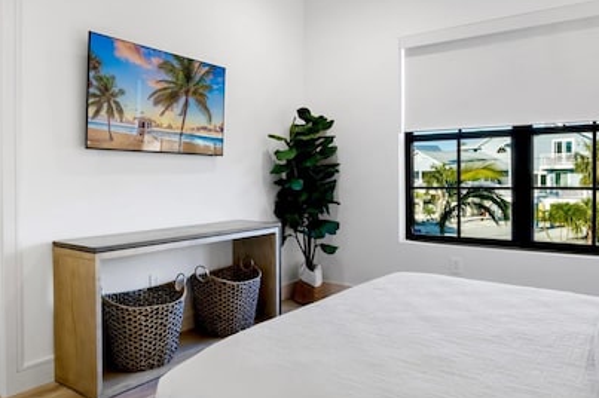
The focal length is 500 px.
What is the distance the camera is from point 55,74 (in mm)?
2685

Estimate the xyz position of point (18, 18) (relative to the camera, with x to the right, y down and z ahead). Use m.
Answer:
(-1.48, -0.95, 2.46)

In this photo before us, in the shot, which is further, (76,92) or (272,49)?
(272,49)

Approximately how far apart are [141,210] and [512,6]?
305cm

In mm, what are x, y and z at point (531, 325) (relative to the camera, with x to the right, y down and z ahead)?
(791, 435, 1822)

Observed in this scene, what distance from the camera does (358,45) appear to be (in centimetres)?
443

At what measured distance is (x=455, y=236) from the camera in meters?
4.19

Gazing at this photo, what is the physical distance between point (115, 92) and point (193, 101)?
0.68 m

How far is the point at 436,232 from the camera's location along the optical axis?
14.0ft

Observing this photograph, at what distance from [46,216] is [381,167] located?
272 centimetres

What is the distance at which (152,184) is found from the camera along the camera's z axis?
331cm

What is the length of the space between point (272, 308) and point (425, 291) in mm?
1782

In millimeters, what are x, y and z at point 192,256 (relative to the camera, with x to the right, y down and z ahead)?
(-797, 422, 3654)

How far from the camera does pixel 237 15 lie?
3.98 m

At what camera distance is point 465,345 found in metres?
1.61

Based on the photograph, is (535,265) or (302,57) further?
(302,57)

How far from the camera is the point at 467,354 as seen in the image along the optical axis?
5.02 feet

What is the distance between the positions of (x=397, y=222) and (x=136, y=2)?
2664mm

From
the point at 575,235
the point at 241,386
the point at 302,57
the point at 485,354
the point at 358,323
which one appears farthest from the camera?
the point at 302,57

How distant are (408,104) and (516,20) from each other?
100 cm

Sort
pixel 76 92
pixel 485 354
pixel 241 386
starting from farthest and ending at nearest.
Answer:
1. pixel 76 92
2. pixel 485 354
3. pixel 241 386

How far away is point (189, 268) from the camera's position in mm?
3631

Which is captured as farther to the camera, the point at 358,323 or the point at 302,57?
the point at 302,57
